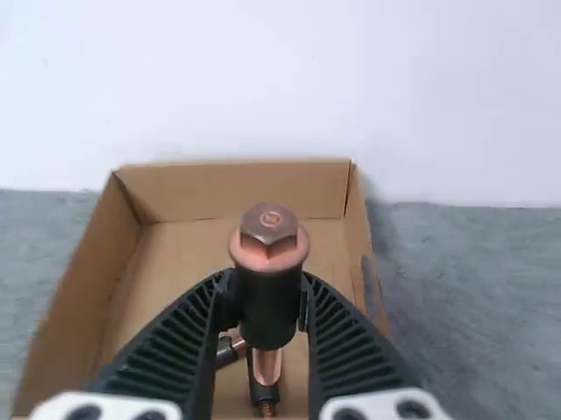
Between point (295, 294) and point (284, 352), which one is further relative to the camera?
point (284, 352)

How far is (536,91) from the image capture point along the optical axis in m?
0.30

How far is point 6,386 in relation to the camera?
26.7 cm

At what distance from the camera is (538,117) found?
32.0cm

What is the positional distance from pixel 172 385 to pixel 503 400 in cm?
26.0

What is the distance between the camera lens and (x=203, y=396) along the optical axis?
0.09 meters

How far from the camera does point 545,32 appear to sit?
0.890ft

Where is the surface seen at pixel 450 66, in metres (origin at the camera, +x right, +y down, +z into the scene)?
(0.119, -0.106, 0.292)

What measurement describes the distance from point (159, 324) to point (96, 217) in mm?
224

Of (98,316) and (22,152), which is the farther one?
(22,152)

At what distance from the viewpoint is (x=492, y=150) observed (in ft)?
1.13

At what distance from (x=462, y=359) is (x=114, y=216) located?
281mm

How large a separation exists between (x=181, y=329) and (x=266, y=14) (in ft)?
0.79

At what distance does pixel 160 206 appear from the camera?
349 mm

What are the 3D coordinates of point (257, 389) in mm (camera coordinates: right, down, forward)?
(-20, 112, 246)

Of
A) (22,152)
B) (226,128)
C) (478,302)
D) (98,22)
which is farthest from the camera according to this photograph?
(22,152)

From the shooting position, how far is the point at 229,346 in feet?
0.87

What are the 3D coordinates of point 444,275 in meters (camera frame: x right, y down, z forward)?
(0.129, 0.054, 0.328)

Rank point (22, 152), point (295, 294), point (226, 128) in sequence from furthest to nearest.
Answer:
point (22, 152)
point (226, 128)
point (295, 294)

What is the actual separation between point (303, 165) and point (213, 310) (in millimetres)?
231

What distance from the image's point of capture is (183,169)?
12.74 inches

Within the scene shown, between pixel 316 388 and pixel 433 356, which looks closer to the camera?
pixel 316 388
